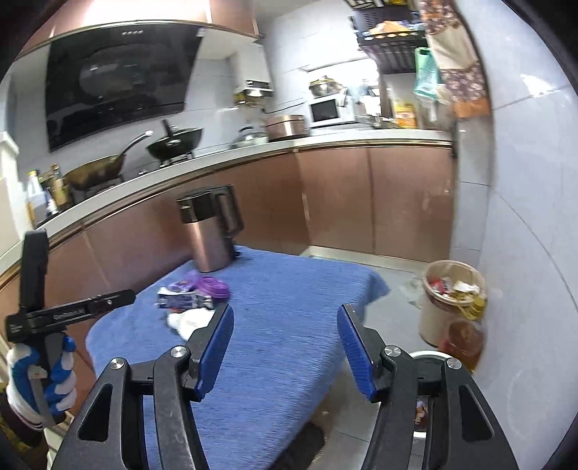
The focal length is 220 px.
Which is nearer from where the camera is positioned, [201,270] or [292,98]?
[201,270]

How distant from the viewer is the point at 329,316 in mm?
403

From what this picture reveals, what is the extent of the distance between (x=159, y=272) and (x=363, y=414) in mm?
869

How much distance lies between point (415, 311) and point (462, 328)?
40.3 cm

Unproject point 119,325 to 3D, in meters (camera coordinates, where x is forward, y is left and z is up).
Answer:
(0.458, 0.454, -0.203)

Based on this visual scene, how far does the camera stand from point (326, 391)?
30.7 cm

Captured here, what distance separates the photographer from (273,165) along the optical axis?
1135mm

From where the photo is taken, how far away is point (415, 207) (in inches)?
39.29

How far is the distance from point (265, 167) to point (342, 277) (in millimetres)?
800

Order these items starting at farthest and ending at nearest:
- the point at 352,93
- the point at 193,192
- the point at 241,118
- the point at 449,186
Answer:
the point at 241,118 → the point at 352,93 → the point at 449,186 → the point at 193,192

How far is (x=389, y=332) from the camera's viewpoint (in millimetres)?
858

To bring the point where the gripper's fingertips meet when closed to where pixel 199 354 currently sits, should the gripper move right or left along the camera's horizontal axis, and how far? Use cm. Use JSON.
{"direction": "left", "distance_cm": 3.4}

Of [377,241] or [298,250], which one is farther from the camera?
[298,250]

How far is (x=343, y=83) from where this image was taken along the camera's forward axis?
1386 millimetres

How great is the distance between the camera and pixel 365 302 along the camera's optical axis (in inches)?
18.17

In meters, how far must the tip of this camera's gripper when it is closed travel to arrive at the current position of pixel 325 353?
0.25

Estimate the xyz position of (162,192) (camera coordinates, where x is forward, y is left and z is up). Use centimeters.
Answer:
(68.9, 43.6, 20.9)

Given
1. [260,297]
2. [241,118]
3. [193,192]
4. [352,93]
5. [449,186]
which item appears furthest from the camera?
[241,118]

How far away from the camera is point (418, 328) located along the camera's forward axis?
2.691ft

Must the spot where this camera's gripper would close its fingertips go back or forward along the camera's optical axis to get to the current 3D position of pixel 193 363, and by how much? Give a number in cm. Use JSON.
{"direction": "back", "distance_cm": 5.8}

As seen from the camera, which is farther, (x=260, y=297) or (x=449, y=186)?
(x=449, y=186)

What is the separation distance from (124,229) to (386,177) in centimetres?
118.6

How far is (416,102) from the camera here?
1.07 metres

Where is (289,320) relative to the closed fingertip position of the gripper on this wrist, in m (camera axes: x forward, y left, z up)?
(0.288, -0.007, -0.098)

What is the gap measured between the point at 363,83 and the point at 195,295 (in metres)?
1.56

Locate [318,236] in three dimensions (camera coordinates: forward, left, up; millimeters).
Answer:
(1480, -224, 97)

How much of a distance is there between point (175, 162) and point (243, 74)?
101.2 cm
